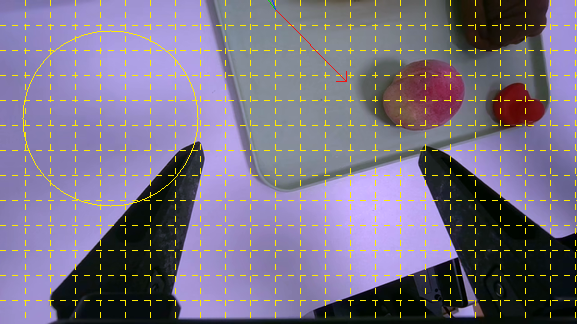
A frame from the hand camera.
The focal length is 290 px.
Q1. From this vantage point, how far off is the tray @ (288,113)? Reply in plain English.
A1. It's 31.1 cm away.

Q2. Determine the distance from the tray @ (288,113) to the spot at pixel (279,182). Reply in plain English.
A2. Somewhere around 7.6 cm.

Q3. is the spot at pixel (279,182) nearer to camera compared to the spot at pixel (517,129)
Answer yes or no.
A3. Yes

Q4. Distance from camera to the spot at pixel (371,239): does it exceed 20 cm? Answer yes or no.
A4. Yes

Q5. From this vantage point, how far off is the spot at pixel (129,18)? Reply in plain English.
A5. Maybe 28.0 cm.

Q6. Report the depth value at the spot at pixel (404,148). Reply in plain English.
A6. Depth: 34.0 cm.

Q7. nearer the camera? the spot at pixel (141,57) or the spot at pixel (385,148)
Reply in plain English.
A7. the spot at pixel (141,57)

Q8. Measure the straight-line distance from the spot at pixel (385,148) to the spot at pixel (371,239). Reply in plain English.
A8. I get 10.8 cm.

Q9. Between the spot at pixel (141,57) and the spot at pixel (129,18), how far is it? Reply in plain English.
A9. Straight line: 3.7 cm.

